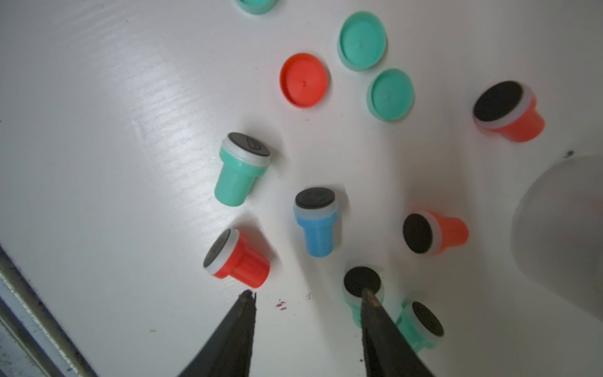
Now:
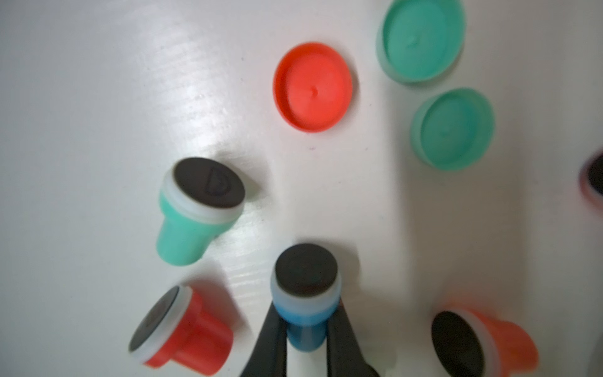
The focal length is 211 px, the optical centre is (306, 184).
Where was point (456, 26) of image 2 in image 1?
[381, 35]
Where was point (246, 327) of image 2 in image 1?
[276, 258]
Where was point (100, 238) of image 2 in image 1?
[167, 205]
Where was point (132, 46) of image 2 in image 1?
[187, 69]
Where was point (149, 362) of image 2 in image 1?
[217, 274]
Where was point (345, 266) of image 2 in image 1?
[339, 198]
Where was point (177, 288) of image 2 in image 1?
[229, 229]
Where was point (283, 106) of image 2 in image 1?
[287, 94]
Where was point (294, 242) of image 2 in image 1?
[303, 188]
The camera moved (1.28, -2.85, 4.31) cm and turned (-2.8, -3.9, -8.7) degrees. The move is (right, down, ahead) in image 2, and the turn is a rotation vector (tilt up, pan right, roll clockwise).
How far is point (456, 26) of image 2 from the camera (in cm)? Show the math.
In image 1: (381, 35)
Lens distortion: small, but non-square pixels can throw off triangulation
Depth ≈ 7.0 cm
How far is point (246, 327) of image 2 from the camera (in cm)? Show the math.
In image 1: (276, 258)
Lens distortion: small, but non-square pixels can throw off triangulation
Depth ≈ 10.3 cm
